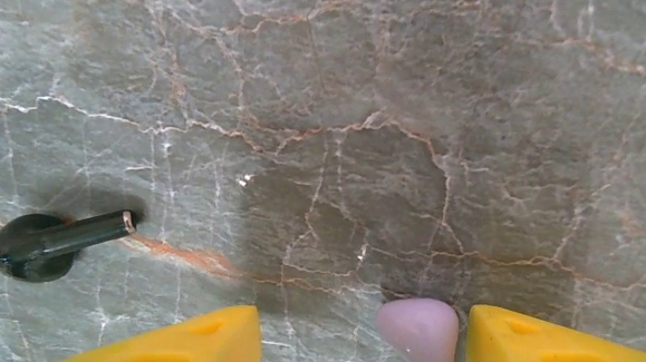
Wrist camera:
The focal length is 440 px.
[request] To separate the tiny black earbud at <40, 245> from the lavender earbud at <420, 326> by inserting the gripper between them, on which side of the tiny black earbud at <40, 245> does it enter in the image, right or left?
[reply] right
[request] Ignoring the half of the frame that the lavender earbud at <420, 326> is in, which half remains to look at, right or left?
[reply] left
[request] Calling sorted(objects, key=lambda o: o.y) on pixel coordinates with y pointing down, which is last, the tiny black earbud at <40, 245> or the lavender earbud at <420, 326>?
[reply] the lavender earbud
